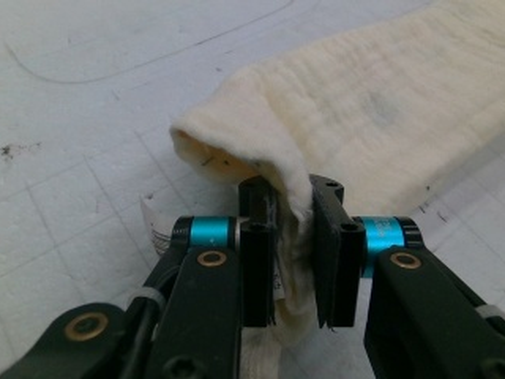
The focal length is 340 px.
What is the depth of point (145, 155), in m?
0.124
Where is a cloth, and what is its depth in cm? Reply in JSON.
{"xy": [368, 109], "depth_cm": 12.6}
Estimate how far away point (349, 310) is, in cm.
7.6
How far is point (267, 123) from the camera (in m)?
0.094
